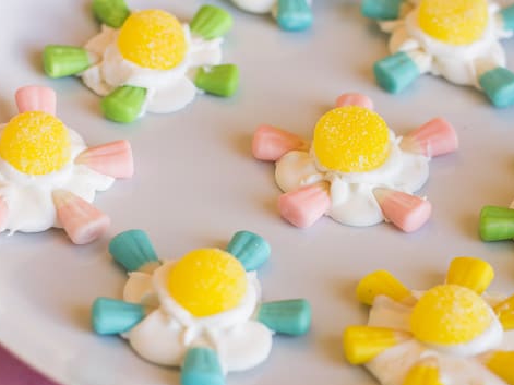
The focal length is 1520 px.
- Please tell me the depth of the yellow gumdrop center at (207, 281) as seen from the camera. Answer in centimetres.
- It's about 39 cm away.
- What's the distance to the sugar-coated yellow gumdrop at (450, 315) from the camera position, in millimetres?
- Estimated at 390 mm.
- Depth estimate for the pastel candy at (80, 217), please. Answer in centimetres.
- It's about 41 cm away.
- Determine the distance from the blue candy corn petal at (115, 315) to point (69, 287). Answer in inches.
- Straight line: 1 in.
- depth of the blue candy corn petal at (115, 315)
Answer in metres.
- Close to 0.39 m.
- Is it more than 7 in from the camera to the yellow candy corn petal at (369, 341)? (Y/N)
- Y
